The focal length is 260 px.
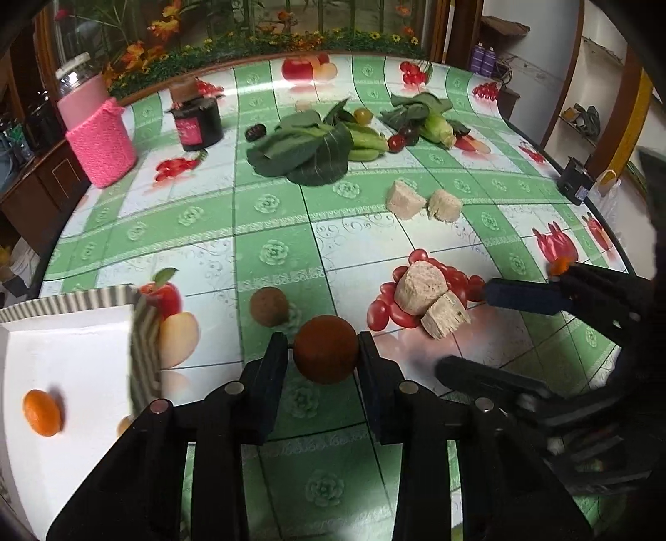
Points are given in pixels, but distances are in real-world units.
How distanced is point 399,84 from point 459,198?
0.986 feet

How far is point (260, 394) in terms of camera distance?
77mm

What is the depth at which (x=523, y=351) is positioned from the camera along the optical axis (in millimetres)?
133

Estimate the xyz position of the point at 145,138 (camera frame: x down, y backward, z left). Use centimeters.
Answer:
(-21.9, -30.5, 28.6)

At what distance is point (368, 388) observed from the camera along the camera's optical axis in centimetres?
8.6

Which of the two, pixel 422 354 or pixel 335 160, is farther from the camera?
pixel 335 160

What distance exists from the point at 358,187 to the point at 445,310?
0.441 feet

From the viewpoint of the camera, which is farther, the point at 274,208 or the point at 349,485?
the point at 274,208

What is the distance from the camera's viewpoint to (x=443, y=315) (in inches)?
4.96

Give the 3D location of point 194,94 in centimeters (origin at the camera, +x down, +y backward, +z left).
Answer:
(-20.3, -21.3, 14.3)

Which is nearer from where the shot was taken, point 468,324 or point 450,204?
point 468,324

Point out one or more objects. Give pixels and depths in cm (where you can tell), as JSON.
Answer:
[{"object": "round brown-orange fruit", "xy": [326, 352], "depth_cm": 10.0}, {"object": "brown kiwi-like fruit", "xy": [269, 306], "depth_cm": 13.4}, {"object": "white tray", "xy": [83, 333]}, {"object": "dark jar", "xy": [198, 123], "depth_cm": 23.2}, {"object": "pink knitted container", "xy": [100, 142]}]

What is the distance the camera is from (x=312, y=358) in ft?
0.329

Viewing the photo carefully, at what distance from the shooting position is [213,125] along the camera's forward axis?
0.821 ft

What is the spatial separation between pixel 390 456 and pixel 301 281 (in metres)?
0.117

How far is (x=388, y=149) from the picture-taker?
0.235 m

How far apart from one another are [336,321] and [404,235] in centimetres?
10.5

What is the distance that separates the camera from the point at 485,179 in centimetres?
24.1
